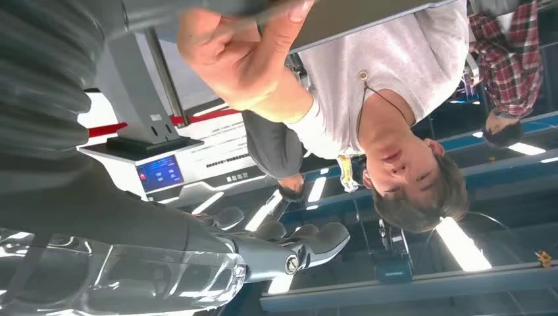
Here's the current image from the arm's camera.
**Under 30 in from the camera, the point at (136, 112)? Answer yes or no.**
no

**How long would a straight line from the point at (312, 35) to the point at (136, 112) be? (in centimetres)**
118.8

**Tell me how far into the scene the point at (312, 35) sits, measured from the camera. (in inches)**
10.0

